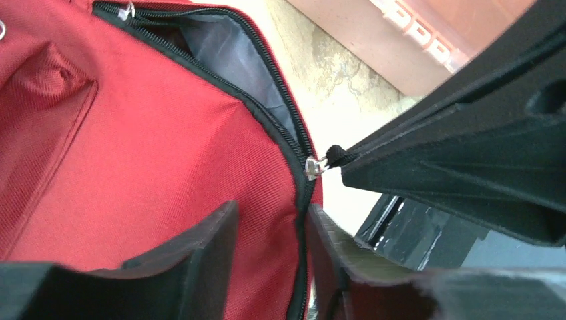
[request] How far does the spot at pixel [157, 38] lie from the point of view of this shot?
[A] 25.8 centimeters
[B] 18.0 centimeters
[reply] [B]
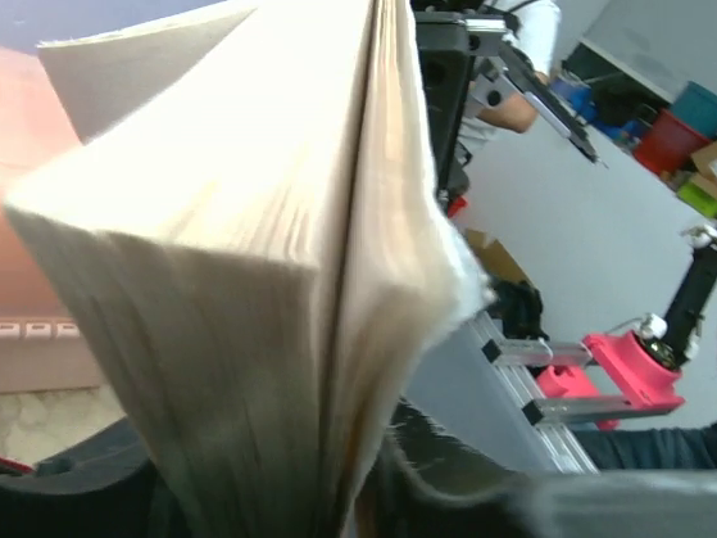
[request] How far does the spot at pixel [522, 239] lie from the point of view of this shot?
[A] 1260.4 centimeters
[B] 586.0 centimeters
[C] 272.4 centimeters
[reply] [C]
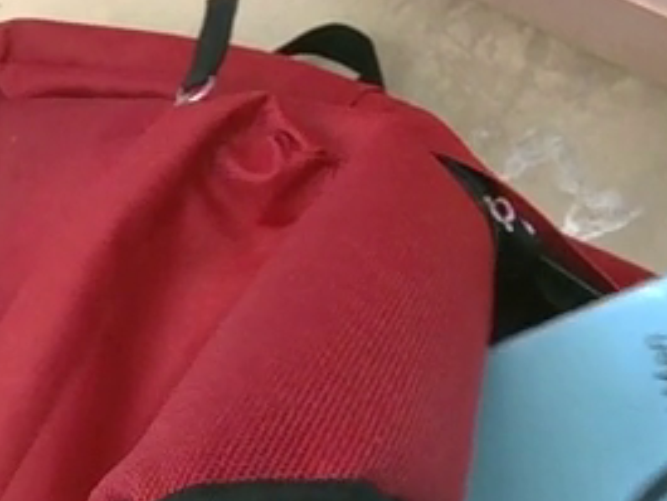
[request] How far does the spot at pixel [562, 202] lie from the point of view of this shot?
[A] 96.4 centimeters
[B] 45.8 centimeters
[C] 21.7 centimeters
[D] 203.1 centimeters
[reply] [B]
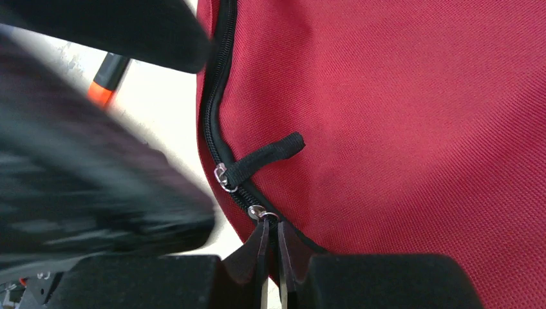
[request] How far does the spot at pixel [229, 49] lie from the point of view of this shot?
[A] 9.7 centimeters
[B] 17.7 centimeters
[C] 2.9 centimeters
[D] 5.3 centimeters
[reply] [B]
